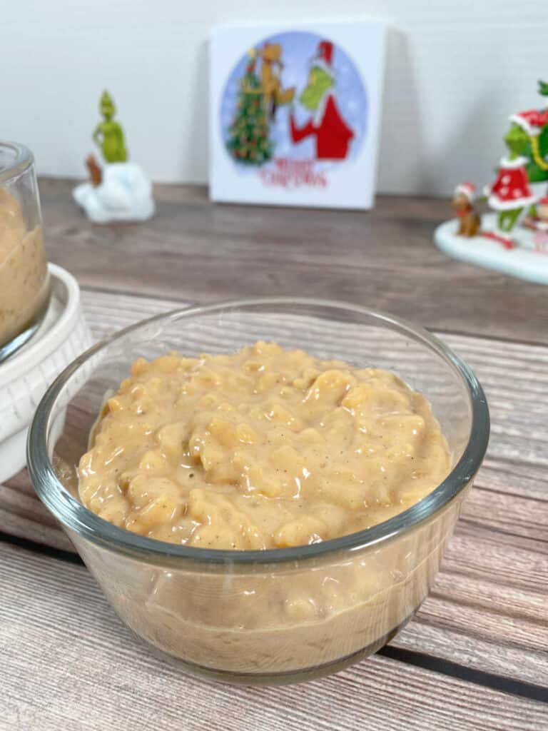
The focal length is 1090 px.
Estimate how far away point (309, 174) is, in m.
0.572
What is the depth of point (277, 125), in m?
0.569
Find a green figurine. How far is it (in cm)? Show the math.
Position in the image: (110, 132)
Edge pixels: (103, 91), (115, 161)
Size in pixels = sqrt((115 - 103)^2 + (161 - 91)^2) = 71 px
True size: about 3.7 cm
Depth = focal length * true size / size in pixels = 1090 * 3.7 / 71 = 56.8 cm
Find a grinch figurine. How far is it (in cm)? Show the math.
Position in the image: (113, 175)
Edge pixels: (103, 92), (120, 220)
Size in pixels = sqrt((120 - 103)^2 + (220 - 92)^2) = 129 px
True size: about 6.8 cm
Depth = focal length * true size / size in pixels = 1090 * 6.8 / 129 = 57.5 cm
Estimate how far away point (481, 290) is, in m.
0.473
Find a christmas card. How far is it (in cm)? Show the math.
Position in the image: (296, 113)
Edge pixels: (270, 203), (321, 23)
Size in pixels = sqrt((321 - 270)^2 + (203 - 23)^2) = 187 px
True size: about 9.7 cm
Depth = focal length * true size / size in pixels = 1090 * 9.7 / 187 = 56.5 cm
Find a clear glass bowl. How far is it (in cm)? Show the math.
Position in the image: (287, 579)
Edge pixels: (71, 535), (477, 465)
Size in pixels = sqrt((477 - 71)^2 + (535 - 465)^2) = 412 px
True size: about 11.8 cm
Depth = focal length * true size / size in pixels = 1090 * 11.8 / 412 = 31.2 cm
